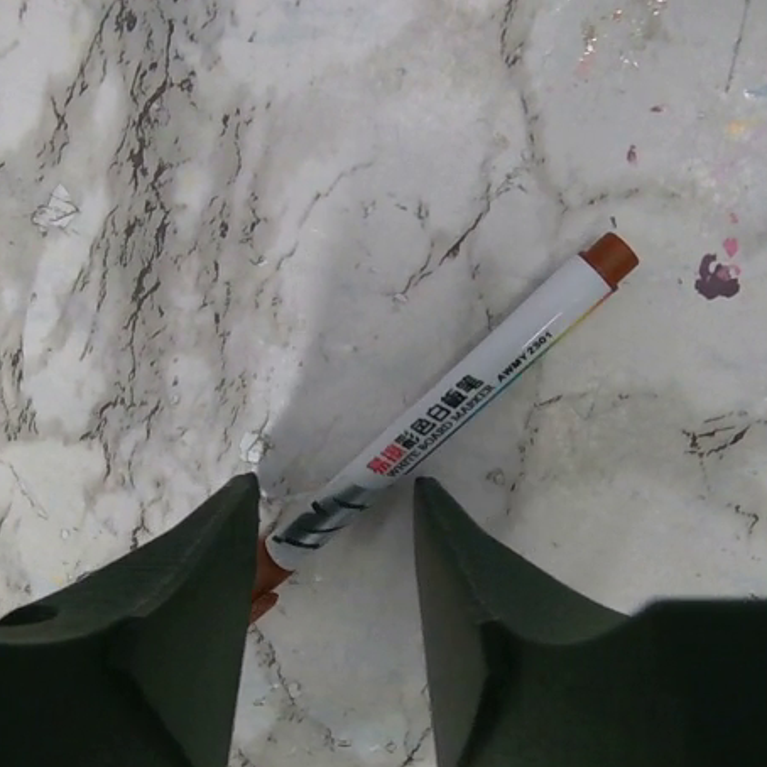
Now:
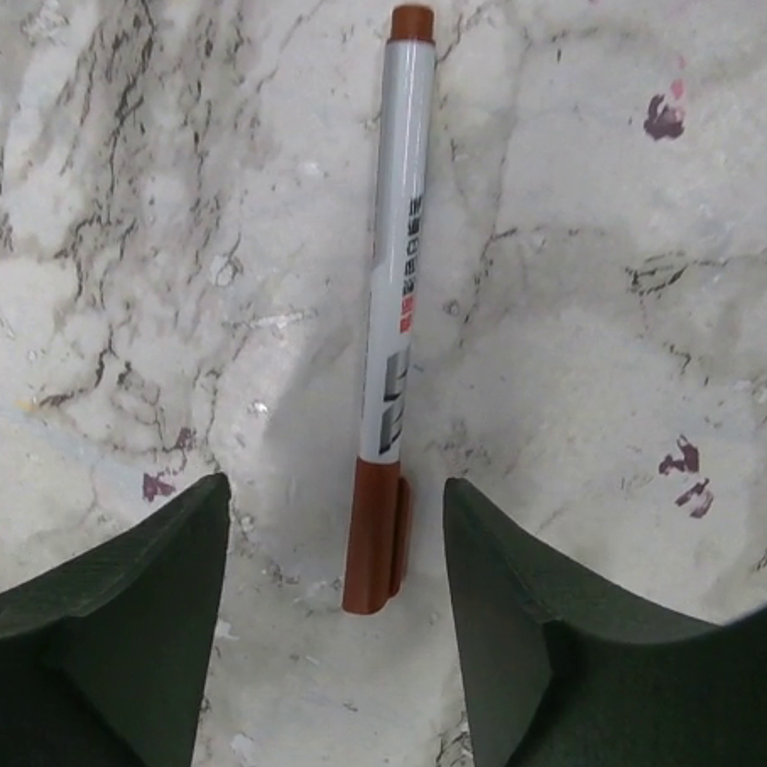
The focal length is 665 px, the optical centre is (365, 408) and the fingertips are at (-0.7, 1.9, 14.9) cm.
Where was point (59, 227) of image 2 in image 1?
[83, 410]
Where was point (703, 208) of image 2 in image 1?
[765, 366]
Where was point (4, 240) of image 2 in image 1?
[28, 424]
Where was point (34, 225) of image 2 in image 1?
[58, 409]
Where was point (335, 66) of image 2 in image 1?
[358, 241]
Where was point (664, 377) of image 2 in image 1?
[730, 538]
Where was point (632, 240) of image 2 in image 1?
[689, 402]
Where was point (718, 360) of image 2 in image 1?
out of view
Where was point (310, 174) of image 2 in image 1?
[337, 350]
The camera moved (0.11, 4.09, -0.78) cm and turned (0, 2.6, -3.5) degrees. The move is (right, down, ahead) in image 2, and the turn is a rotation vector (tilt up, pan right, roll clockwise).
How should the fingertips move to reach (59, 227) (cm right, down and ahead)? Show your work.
In image 1: (83, 410)
Lens distortion: small
With the camera's turn undone = (83, 410) rotated by (0, -2.6, 3.5) degrees = (47, 392)
Disparity in y = 392 − 227 = 165 px
Pixels from centre = 392 − 408 = -16 px
Depth = (focal length × move down − pixels from centre × move ahead) / disparity = (665 × 4.09 − (-16) × (-0.78)) / 165 = (2719.85 − 12.48) / 165 = 2707.37 / 165 = 16.4 cm
Right of the camera = (x − centre x) × depth / focal length = (59 − 365) × 16.4 / 665 = -7.5 cm
Down from the camera = (y − centre y) × depth / focal length = (227 − 408) × 16.4 / 665 = -4.5 cm
From the fingertips = (right, down, depth) − fingertips = (-7.5, -4.5, 16.4) − (-0.7, 1.9, 14.9) = (-6.8, -6.4, 1.5) cm
Between the fingers? no
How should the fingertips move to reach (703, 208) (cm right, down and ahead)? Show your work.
In image 1: (765, 366)
Lens distortion: small
With the camera's turn undone = (765, 366) rotated by (0, -2.6, 3.5) degrees = (727, 390)
Disparity in y = 390 − 208 = 182 px
Pixels from centre = 390 − 408 = -18 px
Depth = (focal length × move down − pixels from centre × move ahead) / disparity = (665 × 4.09 − (-18) × (-0.78)) / 182 = (2719.85 − 14.04) / 182 = 2705.81 / 182 = 14.9 cm
Right of the camera = (x − centre x) × depth / focal length = (703 − 365) × 14.9 / 665 = 7.6 cm
Down from the camera = (y − centre y) × depth / focal length = (208 − 408) × 14.9 / 665 = -4.5 cm
From the fingertips = (right, down, depth) − fingertips = (7.6, -4.5, 14.9) − (-0.7, 1.9, 14.9) = (8.3, -6.4, 0.0) cm
Between the fingers? no
